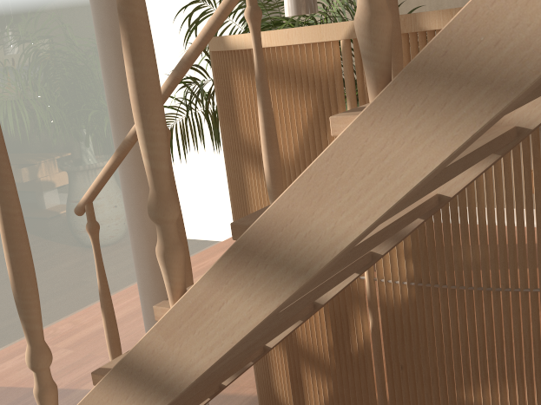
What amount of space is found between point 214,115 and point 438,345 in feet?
8.87

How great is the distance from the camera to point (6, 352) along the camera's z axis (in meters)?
4.46

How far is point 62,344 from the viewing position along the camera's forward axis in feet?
14.7

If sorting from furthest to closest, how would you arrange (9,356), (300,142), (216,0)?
(216,0) > (9,356) > (300,142)

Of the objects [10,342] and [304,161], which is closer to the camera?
[304,161]

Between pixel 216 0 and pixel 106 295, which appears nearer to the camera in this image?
pixel 106 295

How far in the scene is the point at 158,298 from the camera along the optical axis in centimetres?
309

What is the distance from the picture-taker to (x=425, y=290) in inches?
89.4

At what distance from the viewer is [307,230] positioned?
110 centimetres

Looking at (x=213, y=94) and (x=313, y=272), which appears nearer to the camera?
(x=313, y=272)

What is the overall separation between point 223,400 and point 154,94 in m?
2.58

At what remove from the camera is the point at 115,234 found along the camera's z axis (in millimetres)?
5249

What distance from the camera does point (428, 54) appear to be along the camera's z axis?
36.6 inches

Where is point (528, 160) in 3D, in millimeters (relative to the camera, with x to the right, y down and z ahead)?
(681, -111, 2047)

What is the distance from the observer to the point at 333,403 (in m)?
2.63

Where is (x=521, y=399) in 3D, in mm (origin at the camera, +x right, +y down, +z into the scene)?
(715, 562, 2223)

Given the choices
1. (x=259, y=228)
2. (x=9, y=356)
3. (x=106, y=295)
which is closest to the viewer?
(x=259, y=228)

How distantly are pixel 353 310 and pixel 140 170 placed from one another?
3.41ft

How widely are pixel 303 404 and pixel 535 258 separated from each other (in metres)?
1.05

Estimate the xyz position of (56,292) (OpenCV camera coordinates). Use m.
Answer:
(-1.35, 0.57, 4.85)

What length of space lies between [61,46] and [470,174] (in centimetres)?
353

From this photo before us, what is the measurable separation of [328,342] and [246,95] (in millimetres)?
869

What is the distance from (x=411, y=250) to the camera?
227 centimetres
